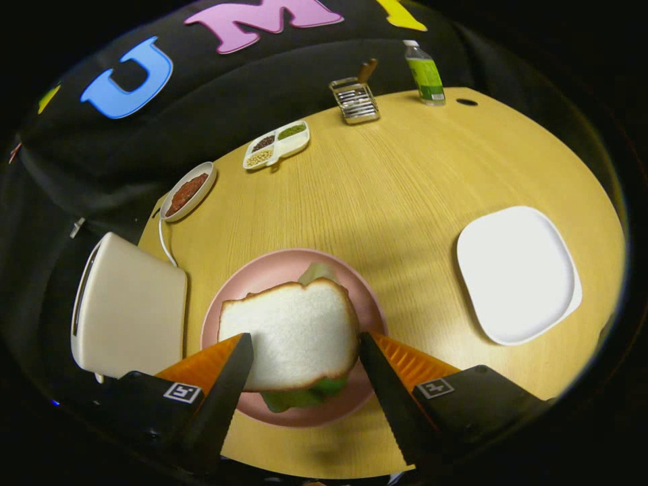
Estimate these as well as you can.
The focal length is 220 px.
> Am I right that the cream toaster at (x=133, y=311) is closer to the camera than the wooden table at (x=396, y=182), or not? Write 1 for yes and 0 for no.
1
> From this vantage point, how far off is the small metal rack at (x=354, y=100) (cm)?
Looks like 35.3 centimetres.
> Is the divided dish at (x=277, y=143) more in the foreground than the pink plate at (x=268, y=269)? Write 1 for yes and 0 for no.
0
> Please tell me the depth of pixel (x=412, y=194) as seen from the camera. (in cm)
Looks like 25.4 centimetres.
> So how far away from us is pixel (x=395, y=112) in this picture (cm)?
The camera is 39.2 centimetres from pixel (x=395, y=112).
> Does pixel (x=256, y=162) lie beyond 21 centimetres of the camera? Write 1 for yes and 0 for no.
1
